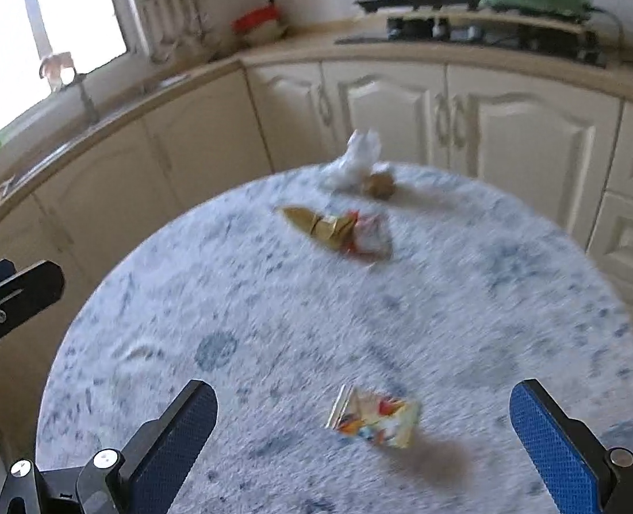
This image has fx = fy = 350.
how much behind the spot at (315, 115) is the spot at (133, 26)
19.1 cm
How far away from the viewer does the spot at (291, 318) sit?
28.5 cm
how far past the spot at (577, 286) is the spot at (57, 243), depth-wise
69.3 cm
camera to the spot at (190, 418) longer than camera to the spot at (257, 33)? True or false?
false
